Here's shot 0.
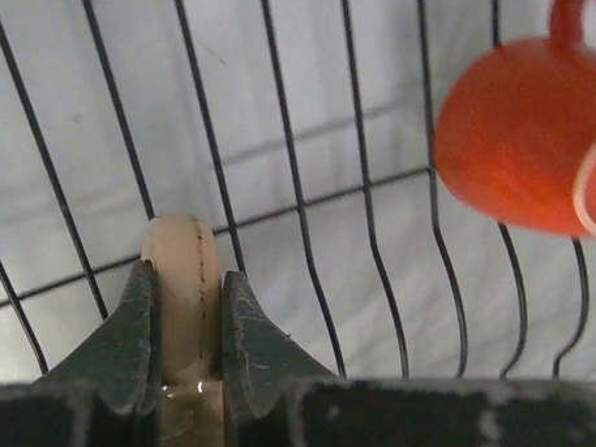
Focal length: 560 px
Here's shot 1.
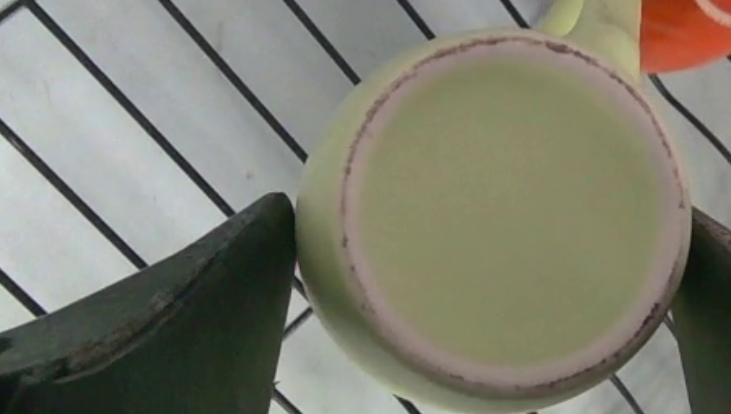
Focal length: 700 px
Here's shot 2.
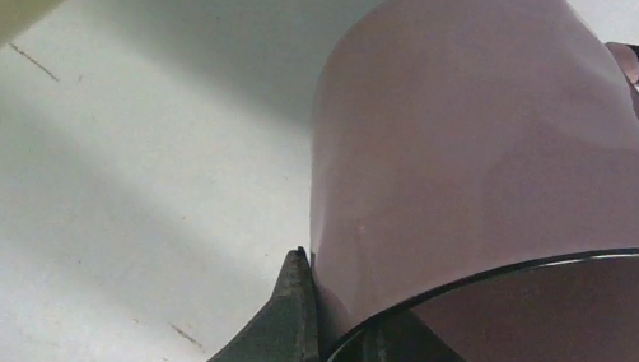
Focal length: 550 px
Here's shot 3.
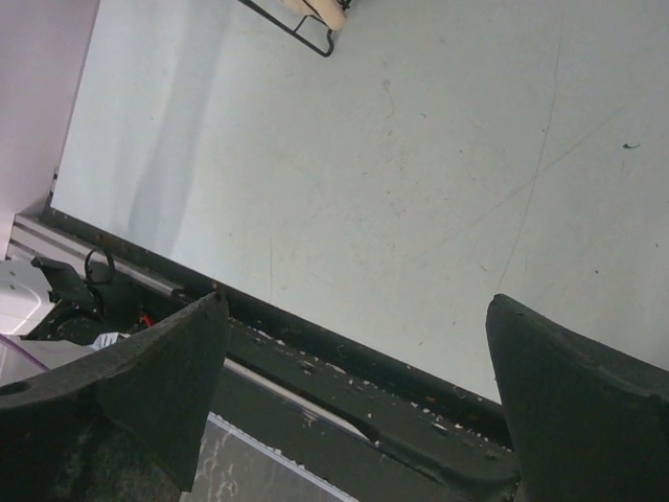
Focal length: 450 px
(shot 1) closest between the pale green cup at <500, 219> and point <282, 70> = The pale green cup at <500, 219>
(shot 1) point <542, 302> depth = 10.7 centimeters
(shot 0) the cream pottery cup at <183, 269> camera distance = 12.2 centimeters
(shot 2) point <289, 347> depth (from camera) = 8.5 centimeters
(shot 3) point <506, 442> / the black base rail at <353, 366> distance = 16.6 centimeters
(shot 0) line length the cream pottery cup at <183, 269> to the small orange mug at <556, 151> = 11.3 centimeters
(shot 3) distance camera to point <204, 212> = 57.8 centimeters
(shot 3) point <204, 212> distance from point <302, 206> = 14.4 centimeters
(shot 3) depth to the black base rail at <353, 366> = 48.0 centimeters
